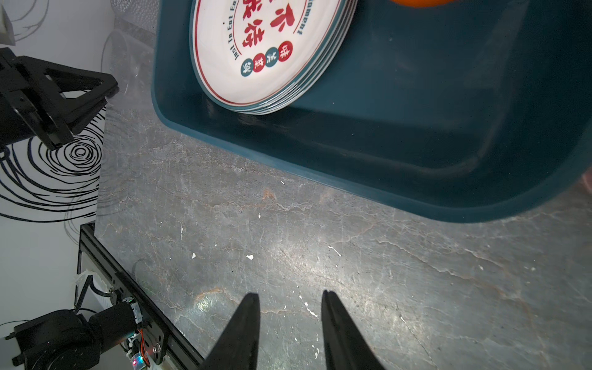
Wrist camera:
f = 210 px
Query: Identify the one closer to the camera: point (223, 278) or point (126, 42).
Result: point (223, 278)
Query: Can you tell how much farther the camera is from point (293, 182) than from point (445, 95)?
Result: 7.5 cm
Query: I'm wondering how far point (293, 182) is from point (349, 334).
Result: 17.9 cm
Query: camera to point (297, 35) distance pls
Result: 19.5 cm
